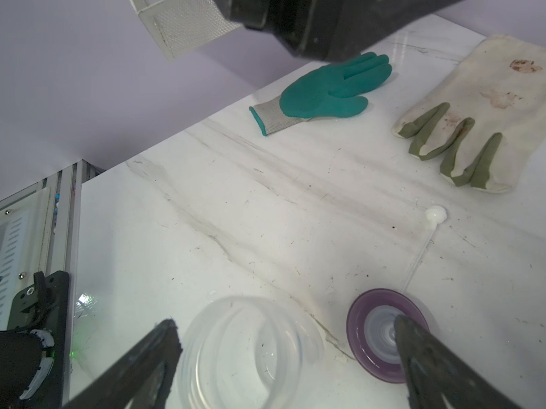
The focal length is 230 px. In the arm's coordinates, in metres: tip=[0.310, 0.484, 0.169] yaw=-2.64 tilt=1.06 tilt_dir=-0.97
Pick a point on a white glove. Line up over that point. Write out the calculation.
White glove: pixel (500, 101)
Going straight down, the gripper lands at: (311, 349)
Gap right in the picture ≈ 0.260 m
Gap up in the picture ≈ 0.253 m
Picture right, in the arm's axes = (cos(yaw), sin(yaw)) = (cos(-2.64), sin(-2.64)) = (-0.877, -0.481)
Picture up, in the arm's axes = (-sin(yaw), cos(yaw)) = (0.481, -0.877)
Move = gap right × picture right + gap up × picture up = 0.260 × (-0.877, -0.481) + 0.253 × (0.481, -0.877) = (-0.106, -0.347) m
Target = tip + move = (0.310, 0.484) + (-0.106, -0.347) = (0.204, 0.137) m
Distance to move = √((-0.106)² + (-0.347)²) = 0.363 m
Lined up before the move (within 0.02 m)? 0.363 ≥ 0.02, so no
